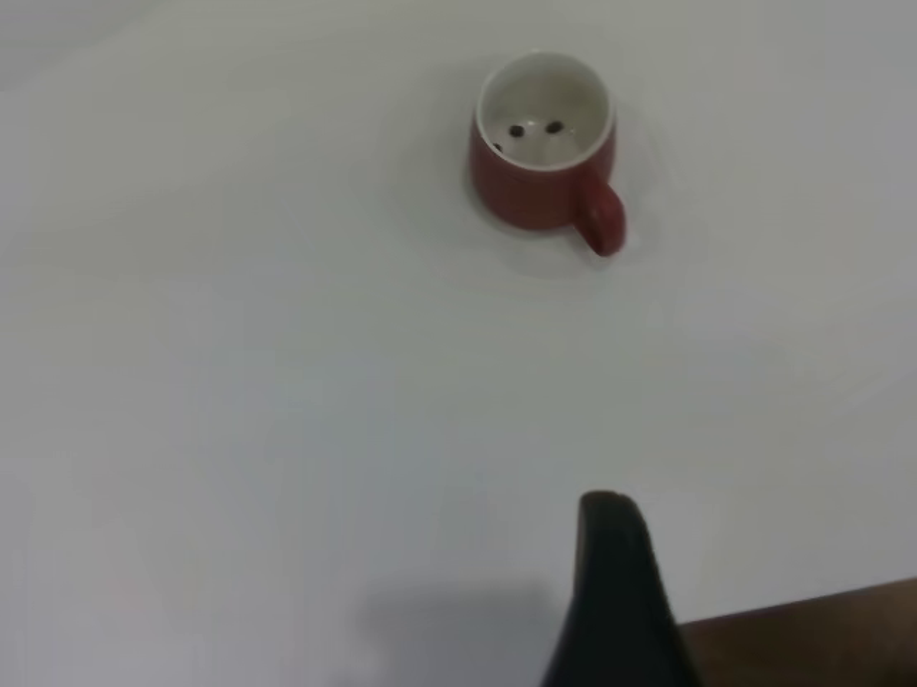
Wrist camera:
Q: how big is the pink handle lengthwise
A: Somewhere around 49 mm.
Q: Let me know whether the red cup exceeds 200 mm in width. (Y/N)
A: N
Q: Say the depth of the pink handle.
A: Looks like 524 mm.
